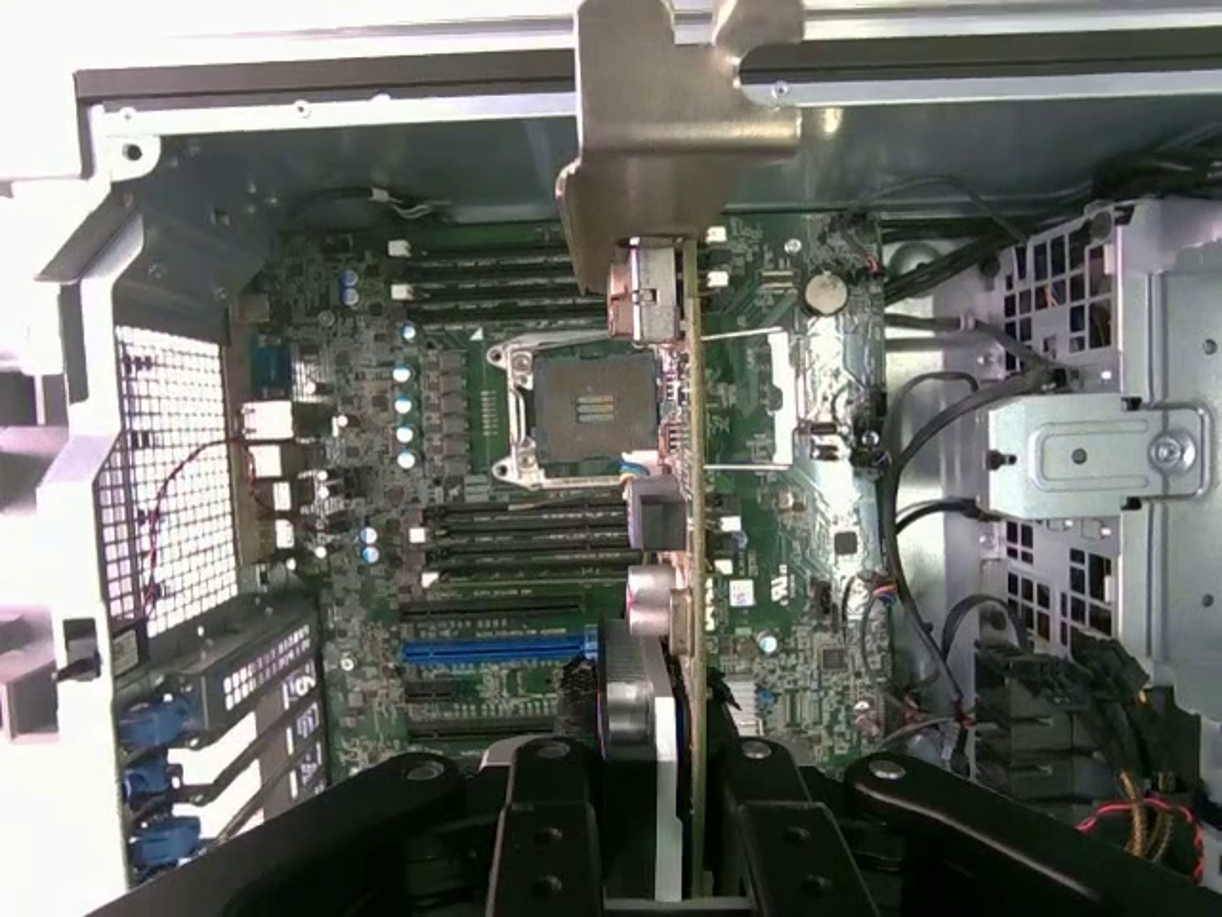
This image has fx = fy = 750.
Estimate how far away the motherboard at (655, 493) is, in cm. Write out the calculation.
Physical size ≈ 29.2 cm
Edge pixels: (263, 501), (870, 490)
Apparent size = √((870 − 263)² + (501 − 490)²) = 607 px
Depth = focal length × physical size / apparent size = 750 × 29.2 / 607 = 36.1 cm
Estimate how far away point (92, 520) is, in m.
0.219
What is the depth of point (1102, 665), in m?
0.289
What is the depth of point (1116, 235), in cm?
28.8
